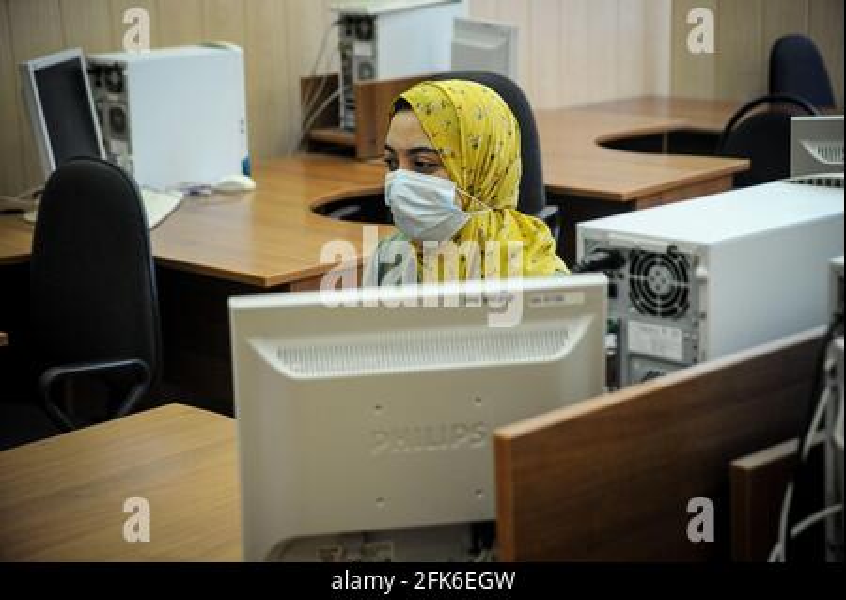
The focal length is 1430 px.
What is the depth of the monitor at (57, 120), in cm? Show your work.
Endpoints: (49, 54), (72, 159)
True span ≈ 26.2 cm
Span in the image = √((72 - 49)² + (159 - 54)²) = 107 px
Depth = focal length · true span / span in the image = 1430 · 26.2 / 107 = 350.1 cm
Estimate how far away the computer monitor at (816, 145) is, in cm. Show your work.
Endpoints: (816, 115), (816, 174)
True span ≈ 8.5 cm
Span in the image = 174 - 115 = 59 px
Depth = focal length · true span / span in the image = 1430 · 8.5 / 59 = 206.0 cm
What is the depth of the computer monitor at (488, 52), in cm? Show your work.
Endpoints: (451, 48), (517, 48)
True span ≈ 19.9 cm
Span in the image = 517 - 451 = 66 px
Depth = focal length · true span / span in the image = 1430 · 19.9 / 66 = 431.2 cm
